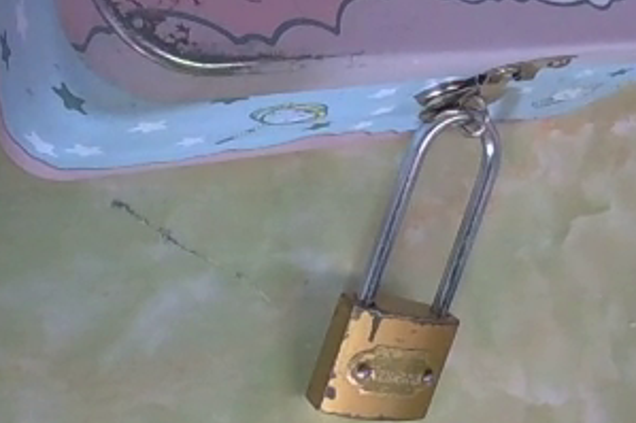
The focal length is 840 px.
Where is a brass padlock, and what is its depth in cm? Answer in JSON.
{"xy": [386, 347], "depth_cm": 18.4}
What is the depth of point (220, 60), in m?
0.113
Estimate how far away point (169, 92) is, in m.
0.118
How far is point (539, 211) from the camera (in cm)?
25.1
